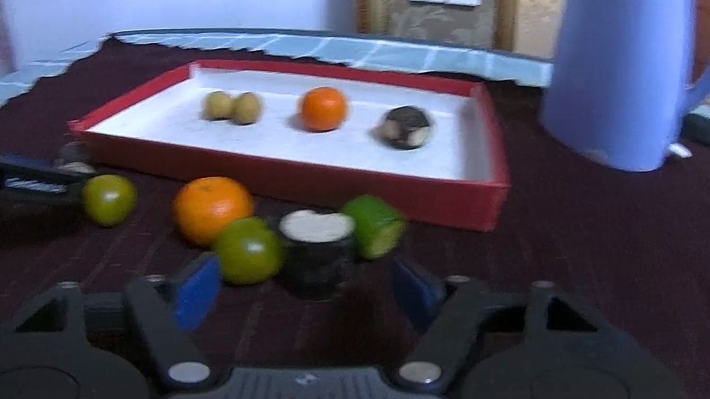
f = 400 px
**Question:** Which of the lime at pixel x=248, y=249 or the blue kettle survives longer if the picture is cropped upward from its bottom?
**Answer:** the blue kettle

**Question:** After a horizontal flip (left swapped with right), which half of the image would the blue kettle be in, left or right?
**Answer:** left

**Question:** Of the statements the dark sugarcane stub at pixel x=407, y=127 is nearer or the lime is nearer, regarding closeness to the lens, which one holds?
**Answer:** the lime is nearer

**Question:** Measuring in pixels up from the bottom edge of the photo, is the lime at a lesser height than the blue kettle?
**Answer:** yes

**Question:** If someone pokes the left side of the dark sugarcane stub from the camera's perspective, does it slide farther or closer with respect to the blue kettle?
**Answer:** closer

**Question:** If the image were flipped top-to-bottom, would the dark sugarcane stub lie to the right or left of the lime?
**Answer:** right

